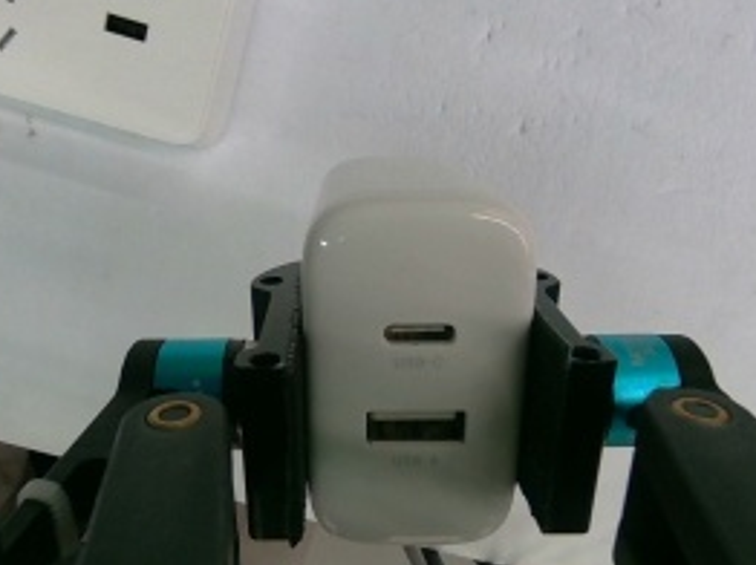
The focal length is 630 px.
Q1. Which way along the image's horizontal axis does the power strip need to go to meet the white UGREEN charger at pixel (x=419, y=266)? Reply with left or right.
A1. right

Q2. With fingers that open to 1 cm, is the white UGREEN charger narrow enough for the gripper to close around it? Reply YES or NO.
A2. NO.

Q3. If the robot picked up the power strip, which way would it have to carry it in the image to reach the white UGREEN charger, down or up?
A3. down

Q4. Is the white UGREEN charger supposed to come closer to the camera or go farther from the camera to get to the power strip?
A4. farther

